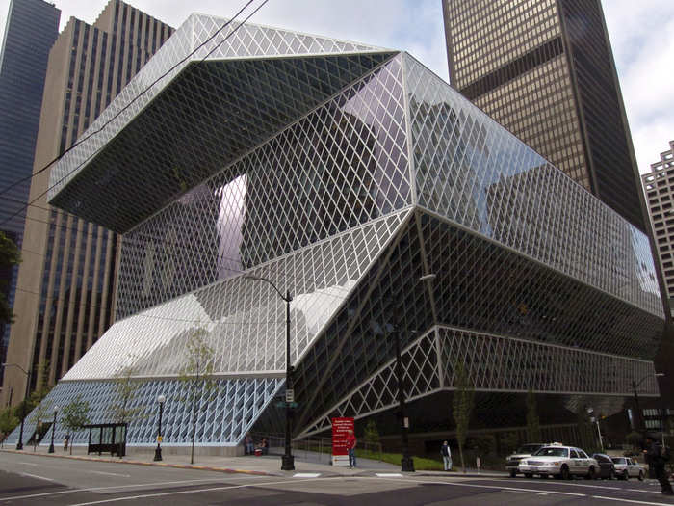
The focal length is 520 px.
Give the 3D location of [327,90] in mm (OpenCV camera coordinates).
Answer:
(-758, -13490, 43250)

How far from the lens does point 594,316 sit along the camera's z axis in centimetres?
6384

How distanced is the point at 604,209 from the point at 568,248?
2127cm

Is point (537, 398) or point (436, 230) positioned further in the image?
point (537, 398)

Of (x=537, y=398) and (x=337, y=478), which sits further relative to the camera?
(x=537, y=398)

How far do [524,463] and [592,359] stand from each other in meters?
45.9

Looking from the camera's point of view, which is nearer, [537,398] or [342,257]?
[342,257]

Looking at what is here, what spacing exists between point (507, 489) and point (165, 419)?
2775cm

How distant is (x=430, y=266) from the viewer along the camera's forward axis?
1486 inches

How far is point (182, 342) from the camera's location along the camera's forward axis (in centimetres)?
4709

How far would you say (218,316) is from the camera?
4706 cm

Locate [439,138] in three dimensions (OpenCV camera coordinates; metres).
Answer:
(8.03, -8.98, 40.88)

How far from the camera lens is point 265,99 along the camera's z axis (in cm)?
4597

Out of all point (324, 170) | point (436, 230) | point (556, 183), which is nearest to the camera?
point (436, 230)

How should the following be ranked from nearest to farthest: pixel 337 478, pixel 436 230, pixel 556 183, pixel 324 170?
pixel 337 478 → pixel 436 230 → pixel 324 170 → pixel 556 183

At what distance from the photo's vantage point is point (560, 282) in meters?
54.7

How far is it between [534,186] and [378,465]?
3921 centimetres

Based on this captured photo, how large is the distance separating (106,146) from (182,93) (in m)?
14.9

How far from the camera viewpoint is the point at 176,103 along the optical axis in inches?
1943

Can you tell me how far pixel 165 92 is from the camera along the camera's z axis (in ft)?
157

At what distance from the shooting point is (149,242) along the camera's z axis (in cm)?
7006

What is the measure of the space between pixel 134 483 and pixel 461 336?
28.2 m

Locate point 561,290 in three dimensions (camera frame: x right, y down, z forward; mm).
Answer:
(23850, 3983, 55344)
